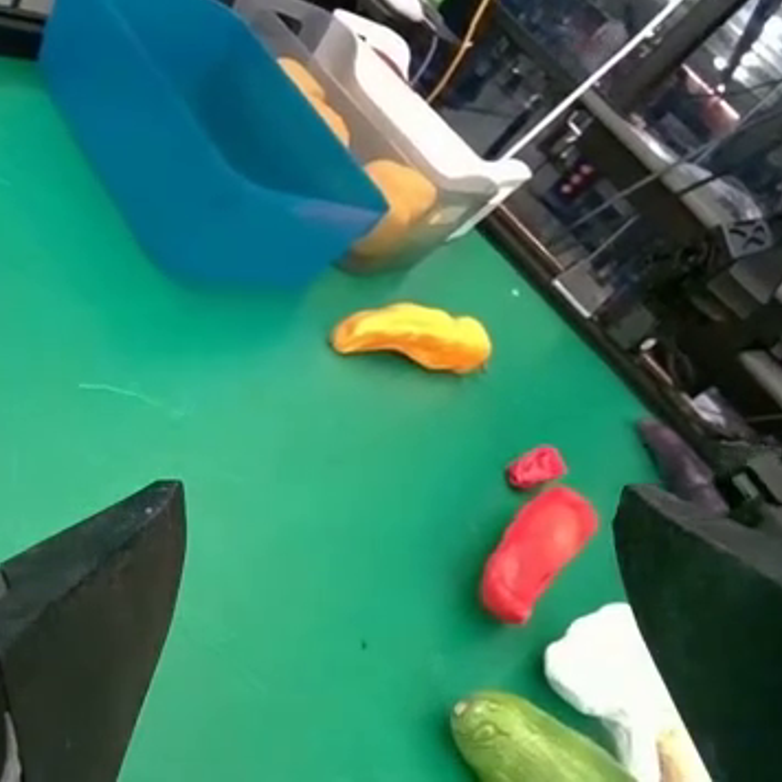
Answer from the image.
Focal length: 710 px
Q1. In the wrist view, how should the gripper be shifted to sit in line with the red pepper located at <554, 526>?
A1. right by 4.2 inches; down by 4.9 inches

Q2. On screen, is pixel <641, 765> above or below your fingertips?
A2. below

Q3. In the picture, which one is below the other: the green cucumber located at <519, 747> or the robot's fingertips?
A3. the green cucumber located at <519, 747>

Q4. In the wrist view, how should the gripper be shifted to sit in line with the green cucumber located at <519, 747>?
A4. right by 2.4 inches; down by 5.7 inches

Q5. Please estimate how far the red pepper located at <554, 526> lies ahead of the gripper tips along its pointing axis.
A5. roughly 8.3 inches

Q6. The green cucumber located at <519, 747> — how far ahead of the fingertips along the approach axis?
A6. roughly 3.7 inches

